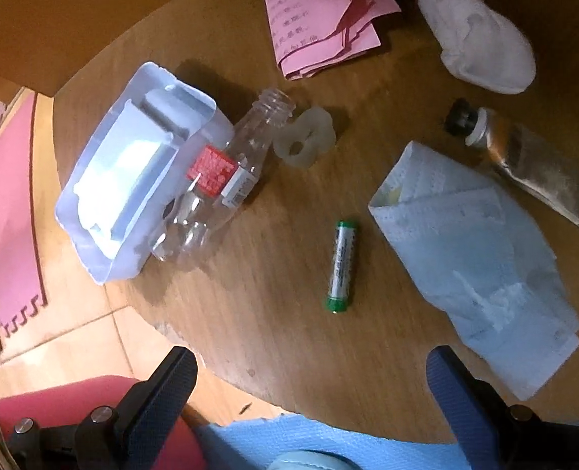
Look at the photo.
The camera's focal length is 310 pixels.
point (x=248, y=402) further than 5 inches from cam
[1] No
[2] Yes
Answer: [2]
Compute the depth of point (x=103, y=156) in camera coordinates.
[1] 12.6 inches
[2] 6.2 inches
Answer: [2]
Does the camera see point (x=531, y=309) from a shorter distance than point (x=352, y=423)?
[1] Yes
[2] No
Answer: [1]
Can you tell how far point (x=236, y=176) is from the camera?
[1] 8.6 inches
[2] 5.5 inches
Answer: [2]
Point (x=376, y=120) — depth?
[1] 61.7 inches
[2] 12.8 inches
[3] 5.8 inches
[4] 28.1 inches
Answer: [3]
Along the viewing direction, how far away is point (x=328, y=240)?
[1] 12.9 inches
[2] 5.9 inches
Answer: [2]
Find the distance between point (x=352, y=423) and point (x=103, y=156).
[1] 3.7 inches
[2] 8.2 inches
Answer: [2]
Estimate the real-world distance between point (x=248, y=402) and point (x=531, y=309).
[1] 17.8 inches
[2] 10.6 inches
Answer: [2]
